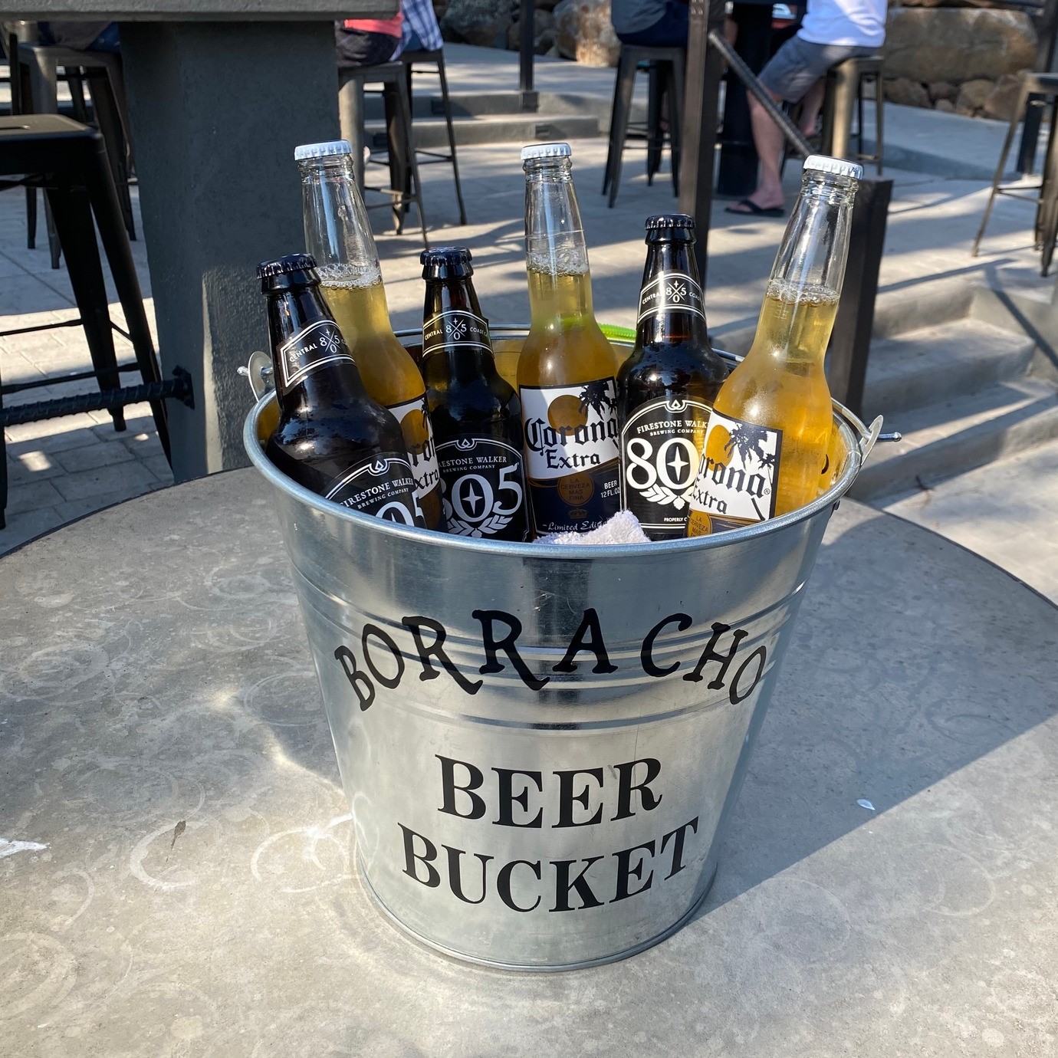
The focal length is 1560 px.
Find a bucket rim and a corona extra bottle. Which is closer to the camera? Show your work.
Bucket rim: at (570, 551), depth ≈ 63.3 cm
Corona extra bottle: at (565, 362), depth ≈ 83.2 cm
Depths: 63.3 < 83.2
Closer to the camera: bucket rim
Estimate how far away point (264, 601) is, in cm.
106.0
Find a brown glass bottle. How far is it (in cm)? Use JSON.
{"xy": [668, 382], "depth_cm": 80.3}
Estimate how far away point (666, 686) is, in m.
0.695
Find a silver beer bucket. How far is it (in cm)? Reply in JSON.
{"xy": [540, 714], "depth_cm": 69.0}
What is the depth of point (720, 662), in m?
0.701
